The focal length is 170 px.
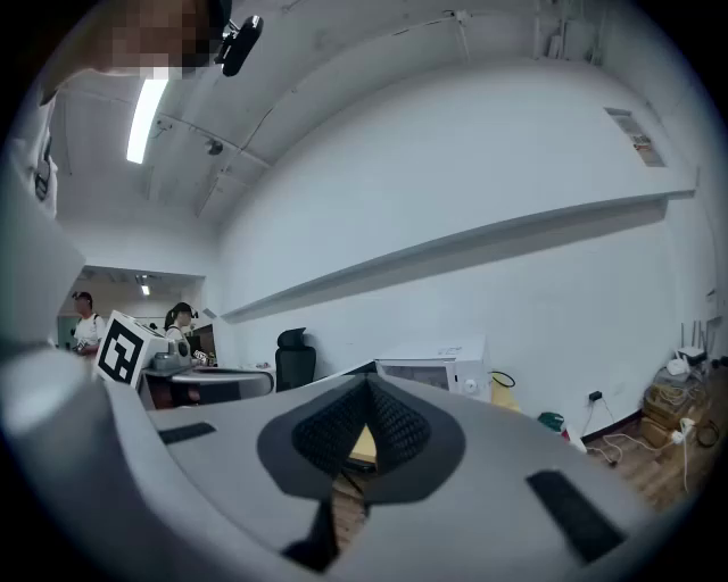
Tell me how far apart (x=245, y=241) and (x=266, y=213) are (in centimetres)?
53.7

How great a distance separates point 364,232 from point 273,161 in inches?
71.19

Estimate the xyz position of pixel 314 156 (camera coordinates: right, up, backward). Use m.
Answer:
(-0.518, 1.293, -1.358)

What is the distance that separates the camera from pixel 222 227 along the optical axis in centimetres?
243.8

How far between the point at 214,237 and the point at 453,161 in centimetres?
370.7

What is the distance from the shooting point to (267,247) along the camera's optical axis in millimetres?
1566

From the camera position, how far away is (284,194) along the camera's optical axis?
1.51 metres

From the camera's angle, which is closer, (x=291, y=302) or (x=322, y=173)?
(x=322, y=173)

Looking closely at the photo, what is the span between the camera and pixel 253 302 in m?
1.69

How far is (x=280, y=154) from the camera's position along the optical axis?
1.60 meters

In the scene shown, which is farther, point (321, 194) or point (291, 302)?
point (291, 302)

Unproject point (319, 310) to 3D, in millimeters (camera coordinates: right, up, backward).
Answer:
(-413, -165, -1395)

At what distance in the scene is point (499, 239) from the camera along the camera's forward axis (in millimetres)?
833

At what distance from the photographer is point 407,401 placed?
73mm

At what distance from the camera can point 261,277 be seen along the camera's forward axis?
159.0cm

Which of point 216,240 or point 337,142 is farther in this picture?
point 216,240

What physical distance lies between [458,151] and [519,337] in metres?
1.13

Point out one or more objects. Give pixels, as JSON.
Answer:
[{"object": "microwave", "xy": [438, 367]}]
